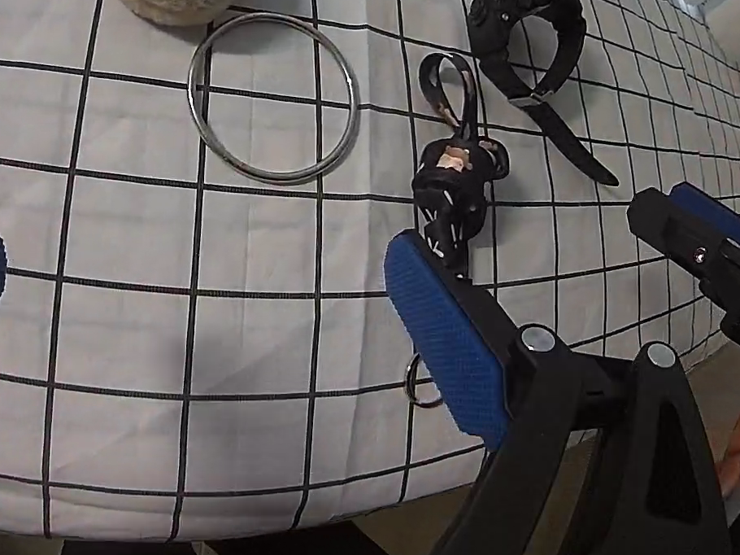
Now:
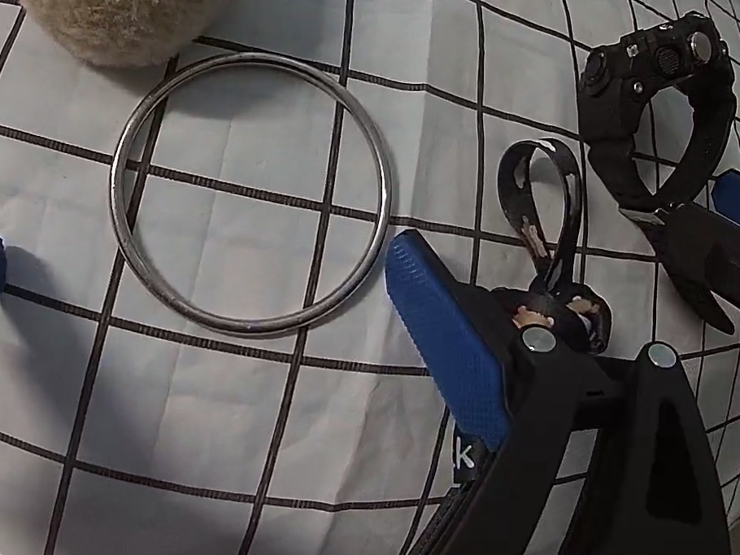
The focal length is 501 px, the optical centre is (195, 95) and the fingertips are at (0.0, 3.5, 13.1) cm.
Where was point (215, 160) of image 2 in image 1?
[249, 80]
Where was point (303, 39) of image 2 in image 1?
[287, 2]
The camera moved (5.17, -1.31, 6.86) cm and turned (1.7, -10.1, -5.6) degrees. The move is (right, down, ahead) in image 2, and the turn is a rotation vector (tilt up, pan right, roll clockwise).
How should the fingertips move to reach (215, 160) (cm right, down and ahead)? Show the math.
Match in image 1: (249, 80)
Lens distortion: small
Without the rotation = (249, 80) rotated by (-1.7, 10.1, 5.6) degrees = (341, 105)
Disparity in x = 341 - 215 = 126 px
Pixels from centre = 341 - 195 = 146 px
Depth = (focal length * move right - pixels from centre * move ahead) / disparity = (501 * 5.17 - 146 * 6.86) / 126 = (2590.17 - 1001.56) / 126 = 1588.61 / 126 = 12.6 cm
Right of the camera = (x - centre x) * depth / focal length = (215 - 195) * 12.6 / 501 = 0.5 cm
Down from the camera = (y - centre y) * depth / focal length = (160 - 95) * 12.6 / 501 = 1.6 cm
Offset = (right, down, depth) - fingertips = (0.5, 1.6, 12.6) - (0.0, 3.5, 13.1) = (0.5, -1.9, -0.5) cm
If I closed now, would that point be between the fingertips? no
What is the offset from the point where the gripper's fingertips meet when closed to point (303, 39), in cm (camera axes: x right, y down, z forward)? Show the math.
Match in image 1: (287, 2)
Lens distortion: small
Without the rotation = (287, 2) rotated by (-1.7, 10.1, 5.6) degrees = (390, 27)
Disparity in x = 390 - 303 = 87 px
Pixels from centre = 390 - 195 = 195 px
Depth = (focal length * move right - pixels from centre * move ahead) / disparity = (501 * 5.17 - 195 * 6.86) / 87 = (2590.17 - 1337.7) / 87 = 1252.47 / 87 = 14.4 cm
Right of the camera = (x - centre x) * depth / focal length = (303 - 195) * 14.4 / 501 = 3.1 cm
Down from the camera = (y - centre y) * depth / focal length = (39 - 95) * 14.4 / 501 = -1.6 cm
Offset = (right, down, depth) - fingertips = (3.1, -1.6, 14.4) - (0.0, 3.5, 13.1) = (3.1, -5.1, 1.3) cm
If I closed now, would that point be between the fingertips? no
